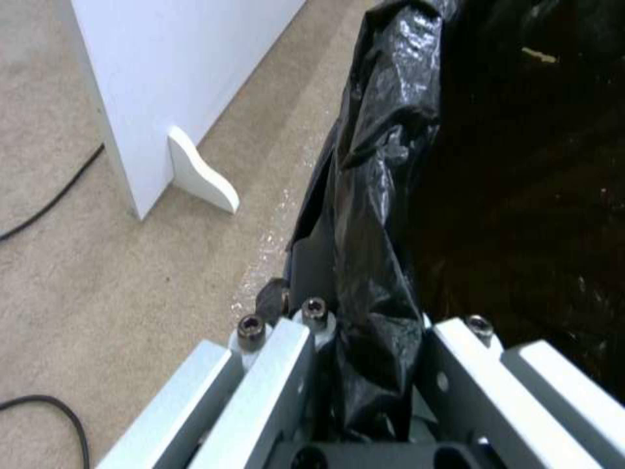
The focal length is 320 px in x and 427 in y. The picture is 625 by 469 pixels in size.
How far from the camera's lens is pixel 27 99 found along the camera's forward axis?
0.699m

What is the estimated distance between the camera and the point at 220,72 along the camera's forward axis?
694 mm

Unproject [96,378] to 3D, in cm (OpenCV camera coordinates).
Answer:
(-32.4, 16.4, 47.4)

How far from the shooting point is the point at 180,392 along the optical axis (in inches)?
2.86

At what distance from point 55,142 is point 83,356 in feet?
1.255

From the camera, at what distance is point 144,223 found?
0.607m

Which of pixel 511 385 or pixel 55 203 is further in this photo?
pixel 55 203

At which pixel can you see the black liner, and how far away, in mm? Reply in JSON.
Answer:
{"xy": [371, 215], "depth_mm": 90}

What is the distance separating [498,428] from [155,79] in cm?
57.6

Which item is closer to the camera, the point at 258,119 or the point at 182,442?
the point at 182,442

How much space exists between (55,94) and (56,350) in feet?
1.596

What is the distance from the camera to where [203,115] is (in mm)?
679

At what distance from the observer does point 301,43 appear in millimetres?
988

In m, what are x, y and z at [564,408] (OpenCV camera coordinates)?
(0.054, 0.028, 0.067)

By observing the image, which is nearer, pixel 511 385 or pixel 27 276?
pixel 511 385

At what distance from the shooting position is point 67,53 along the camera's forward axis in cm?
78.7

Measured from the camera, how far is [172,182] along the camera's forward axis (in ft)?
2.140
